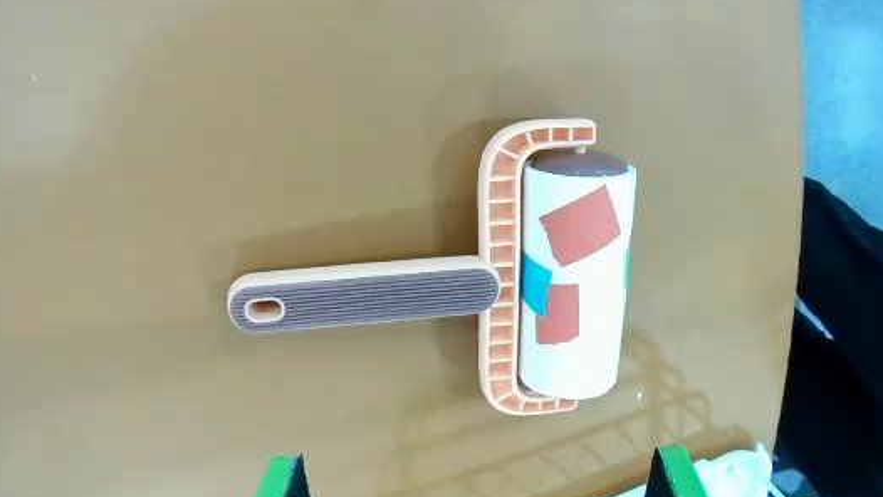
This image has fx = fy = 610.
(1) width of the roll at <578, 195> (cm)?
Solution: ~4.5 centimeters
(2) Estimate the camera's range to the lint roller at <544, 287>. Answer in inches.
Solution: ~9.8 inches
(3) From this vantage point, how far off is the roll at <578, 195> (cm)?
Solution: ~22.7 centimeters
